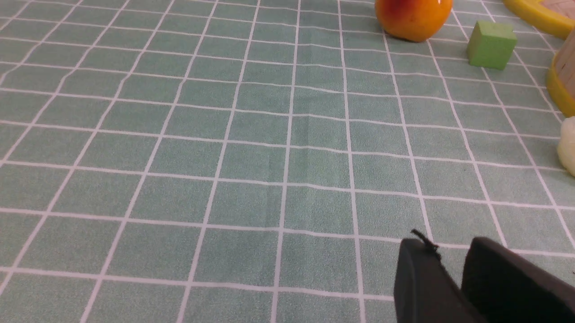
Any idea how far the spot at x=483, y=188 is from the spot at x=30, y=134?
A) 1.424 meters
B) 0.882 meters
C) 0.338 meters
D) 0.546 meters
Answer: C
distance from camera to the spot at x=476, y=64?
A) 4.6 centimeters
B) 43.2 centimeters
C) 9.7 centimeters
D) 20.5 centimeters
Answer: B
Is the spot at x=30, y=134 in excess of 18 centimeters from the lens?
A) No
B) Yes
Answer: B
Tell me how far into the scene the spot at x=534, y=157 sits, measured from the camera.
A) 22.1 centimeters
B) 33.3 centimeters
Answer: B
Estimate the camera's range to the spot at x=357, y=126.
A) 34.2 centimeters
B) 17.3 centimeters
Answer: A
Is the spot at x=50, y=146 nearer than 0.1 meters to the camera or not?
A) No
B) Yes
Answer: A
